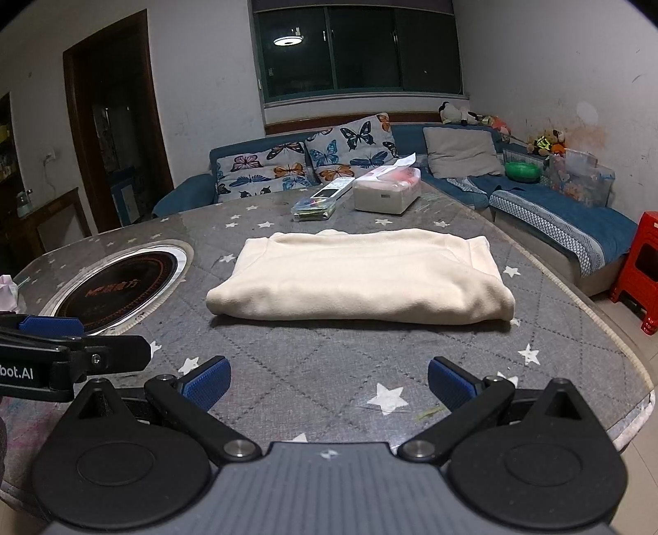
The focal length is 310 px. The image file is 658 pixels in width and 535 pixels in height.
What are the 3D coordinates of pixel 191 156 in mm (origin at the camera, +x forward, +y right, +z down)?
(2021, -1048, -978)

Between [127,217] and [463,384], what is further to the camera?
[127,217]

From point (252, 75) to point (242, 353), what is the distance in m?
2.275

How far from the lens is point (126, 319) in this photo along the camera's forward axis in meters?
0.317

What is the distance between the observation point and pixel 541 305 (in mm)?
253

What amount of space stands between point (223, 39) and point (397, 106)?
64.17 inches

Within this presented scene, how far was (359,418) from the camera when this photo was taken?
0.186 metres

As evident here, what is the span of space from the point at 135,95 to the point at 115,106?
14.72 inches

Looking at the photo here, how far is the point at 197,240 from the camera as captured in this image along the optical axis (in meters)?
0.495

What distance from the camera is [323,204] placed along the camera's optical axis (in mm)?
517

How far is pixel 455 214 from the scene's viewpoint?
0.467 m

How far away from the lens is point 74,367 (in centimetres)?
8.9

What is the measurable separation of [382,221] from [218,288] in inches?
11.09

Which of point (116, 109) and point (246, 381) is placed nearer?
point (246, 381)

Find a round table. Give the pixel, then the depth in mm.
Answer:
[576, 329], 215 mm

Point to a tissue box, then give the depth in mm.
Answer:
[386, 193], 471 mm

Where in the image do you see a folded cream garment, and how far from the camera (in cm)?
(362, 280), 27.3 cm

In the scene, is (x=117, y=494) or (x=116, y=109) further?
(x=116, y=109)

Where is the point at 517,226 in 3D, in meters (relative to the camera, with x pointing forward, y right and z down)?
(1.401, 1.021, -0.316)

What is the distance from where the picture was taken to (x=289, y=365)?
234 millimetres
